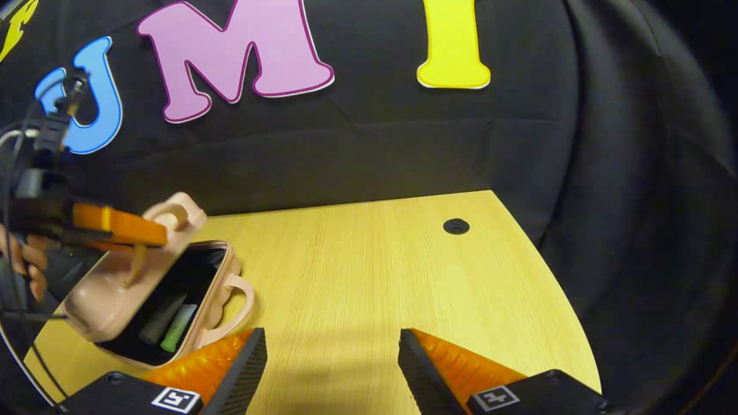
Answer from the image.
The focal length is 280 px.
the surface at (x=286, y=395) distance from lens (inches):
10.7
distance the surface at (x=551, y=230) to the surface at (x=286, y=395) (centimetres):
81.4
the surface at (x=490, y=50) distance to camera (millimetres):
440
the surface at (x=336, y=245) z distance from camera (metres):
0.554
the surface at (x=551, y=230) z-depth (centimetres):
70.9
